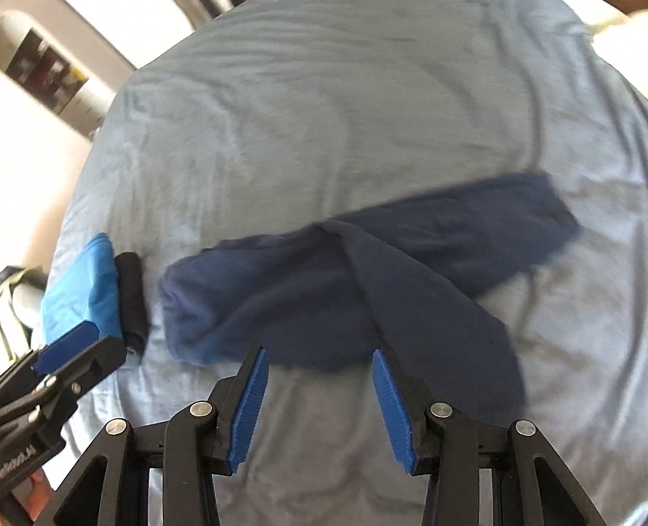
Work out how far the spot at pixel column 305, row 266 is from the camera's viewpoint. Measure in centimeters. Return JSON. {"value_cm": 33.0}
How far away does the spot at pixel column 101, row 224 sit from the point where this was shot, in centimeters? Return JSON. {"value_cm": 57.4}
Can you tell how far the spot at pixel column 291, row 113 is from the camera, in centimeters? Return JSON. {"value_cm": 44.2}
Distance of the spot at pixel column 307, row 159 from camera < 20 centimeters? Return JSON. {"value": false}
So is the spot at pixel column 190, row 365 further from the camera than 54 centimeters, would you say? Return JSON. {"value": false}
